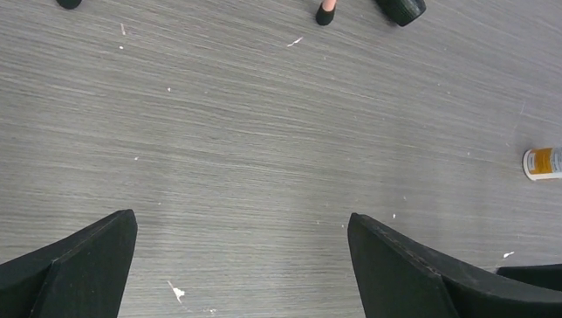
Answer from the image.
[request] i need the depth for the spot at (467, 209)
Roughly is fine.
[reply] It's about 55cm away.
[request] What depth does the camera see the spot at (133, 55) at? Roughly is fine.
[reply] 34cm or so.
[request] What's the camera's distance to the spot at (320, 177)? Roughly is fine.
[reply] Somewhere near 43cm.
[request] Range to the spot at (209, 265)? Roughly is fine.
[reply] I'd say 35cm.
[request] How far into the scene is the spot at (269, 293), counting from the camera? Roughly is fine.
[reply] It's roughly 38cm from the lens.
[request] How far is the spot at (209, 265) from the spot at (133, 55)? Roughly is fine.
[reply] Approximately 21cm.
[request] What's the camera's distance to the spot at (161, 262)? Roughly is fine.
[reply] The camera is 33cm from the spot at (161, 262).
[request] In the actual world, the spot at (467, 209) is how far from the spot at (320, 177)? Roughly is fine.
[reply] Straight line: 25cm.
